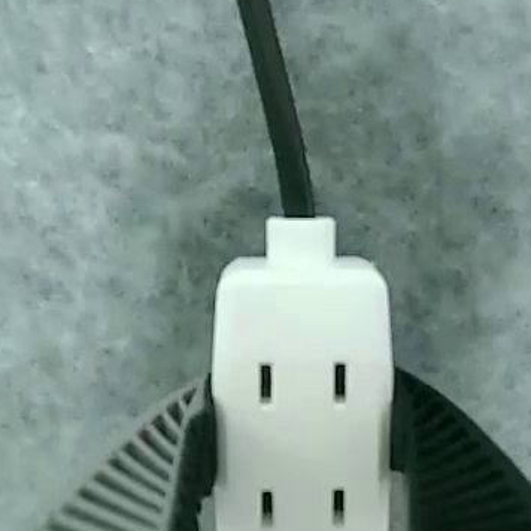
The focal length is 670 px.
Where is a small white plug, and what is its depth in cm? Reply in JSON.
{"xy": [302, 363], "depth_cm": 11.5}
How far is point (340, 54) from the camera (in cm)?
13.3
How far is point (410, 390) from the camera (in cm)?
12.1
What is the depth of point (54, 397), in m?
0.137
